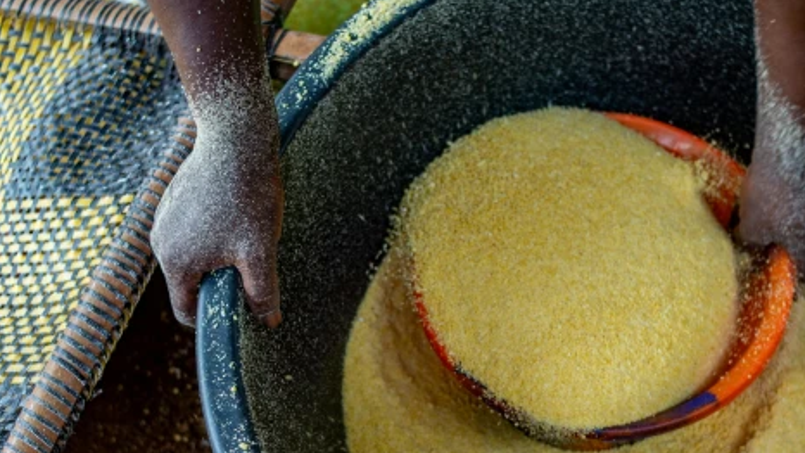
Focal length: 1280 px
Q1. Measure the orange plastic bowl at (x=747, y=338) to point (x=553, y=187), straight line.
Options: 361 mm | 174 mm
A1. 174 mm

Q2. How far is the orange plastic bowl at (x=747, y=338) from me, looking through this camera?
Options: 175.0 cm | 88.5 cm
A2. 88.5 cm

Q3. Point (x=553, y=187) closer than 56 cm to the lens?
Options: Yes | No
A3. No

